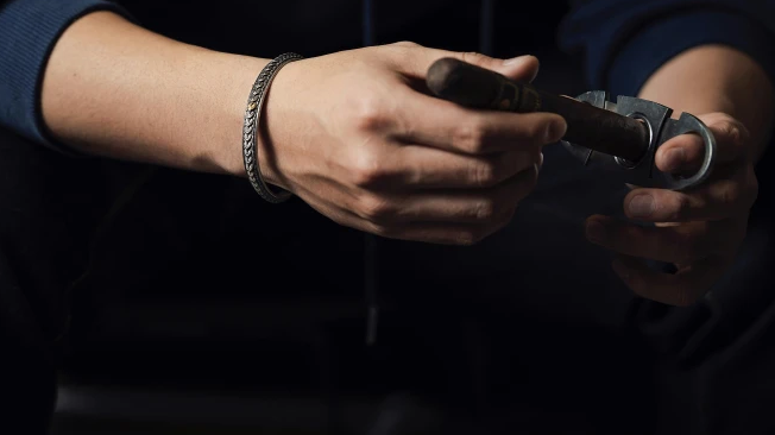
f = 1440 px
**Question:** What's the depth of the braided metal bracelet near (254, 124) in this frame? (Unit: millimetres) Roughly is fine. Just the number.
**Answer:** 676

**Question:** So how far away from us is the spot at (216, 11) in this picture? (Unit: millimetres) Roughly is fine. Just the number.
**Answer:** 891

**Question:** Looking at this photo, is the spot at (226, 114) or the spot at (454, 80) farther from where the picture was taken?
**Answer:** spot at (226, 114)

**Question:** Give me the range from the camera to the spot at (404, 279). (Unit: millimetres) Roughly is fine. Just the number.
**Answer:** 931

**Question:** What's the as-the-crow-flies distance from the spot at (216, 11) to the braided metal bracelet near (254, 124)? (Unit: millimetres) Roughly is fine. Just the number.
**Answer:** 229

